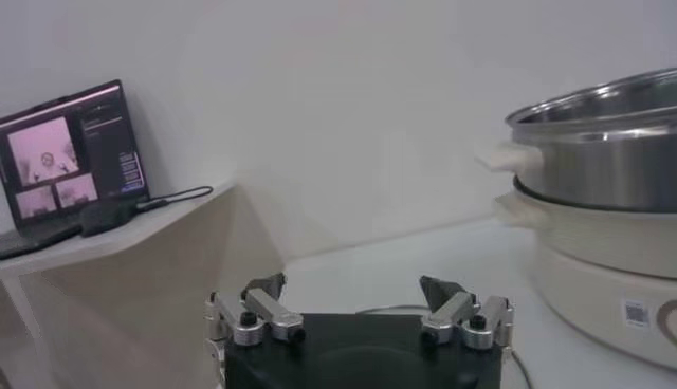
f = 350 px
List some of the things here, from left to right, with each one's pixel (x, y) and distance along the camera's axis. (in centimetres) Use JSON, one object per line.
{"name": "black laptop", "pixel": [60, 156], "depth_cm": 74.8}
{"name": "white electric cooker", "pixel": [593, 170], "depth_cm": 27.8}
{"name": "stainless steel steamer pot", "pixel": [611, 146], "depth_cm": 26.3}

